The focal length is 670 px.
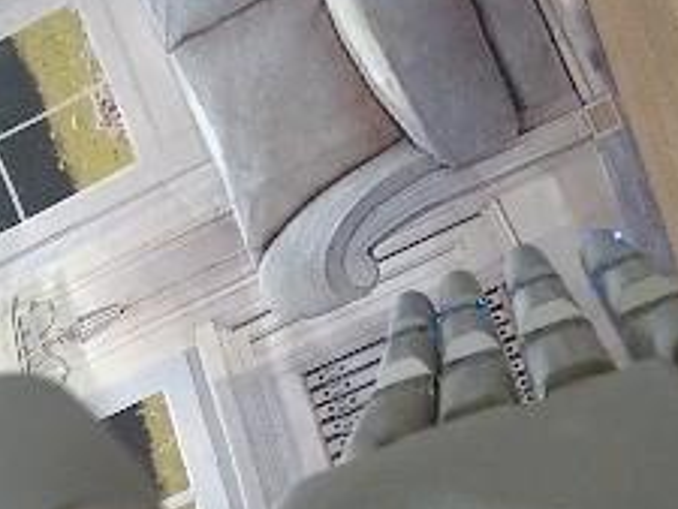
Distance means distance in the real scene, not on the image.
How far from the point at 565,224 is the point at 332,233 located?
0.632ft

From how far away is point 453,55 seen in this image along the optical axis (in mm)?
565

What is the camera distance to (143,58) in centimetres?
61.4

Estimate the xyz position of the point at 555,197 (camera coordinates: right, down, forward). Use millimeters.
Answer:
(180, -43, 535)

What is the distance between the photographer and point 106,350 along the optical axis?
61.0 centimetres

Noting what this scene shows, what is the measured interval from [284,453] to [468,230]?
0.226 meters

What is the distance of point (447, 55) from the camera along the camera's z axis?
56.6 cm

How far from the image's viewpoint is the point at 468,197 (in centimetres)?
55.0

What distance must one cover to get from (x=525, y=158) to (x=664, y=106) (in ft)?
0.421

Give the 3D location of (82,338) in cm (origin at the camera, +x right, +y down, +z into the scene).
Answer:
(-22.7, 6.9, 61.8)

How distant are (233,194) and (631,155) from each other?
33.9 cm

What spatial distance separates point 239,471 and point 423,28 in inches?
14.83

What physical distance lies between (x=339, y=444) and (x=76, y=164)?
335 mm

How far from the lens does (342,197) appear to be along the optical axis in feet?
1.885

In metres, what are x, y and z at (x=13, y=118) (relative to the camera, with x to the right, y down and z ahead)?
(-0.297, -0.115, 0.639)

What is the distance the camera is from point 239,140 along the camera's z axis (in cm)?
60.1

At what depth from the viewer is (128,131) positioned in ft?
2.034

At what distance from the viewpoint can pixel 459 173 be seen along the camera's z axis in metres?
0.553
